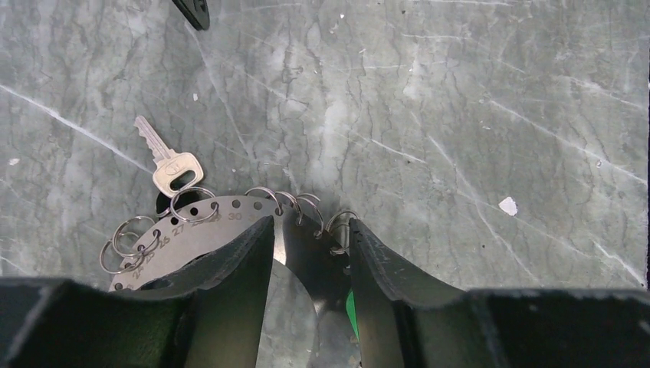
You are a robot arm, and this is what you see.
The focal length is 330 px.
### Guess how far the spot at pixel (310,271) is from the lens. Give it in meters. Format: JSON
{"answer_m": 0.172}

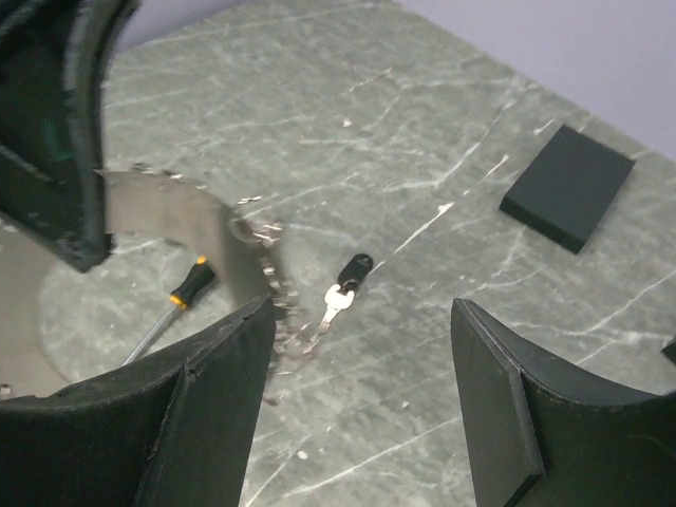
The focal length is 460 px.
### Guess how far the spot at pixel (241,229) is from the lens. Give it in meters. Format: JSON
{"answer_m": 0.219}

